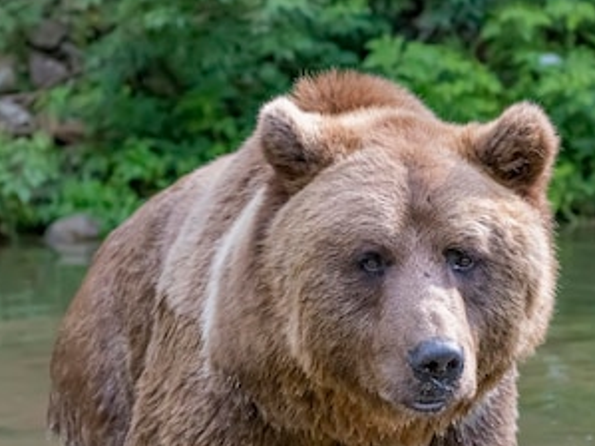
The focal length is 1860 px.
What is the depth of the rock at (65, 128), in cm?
1701.6
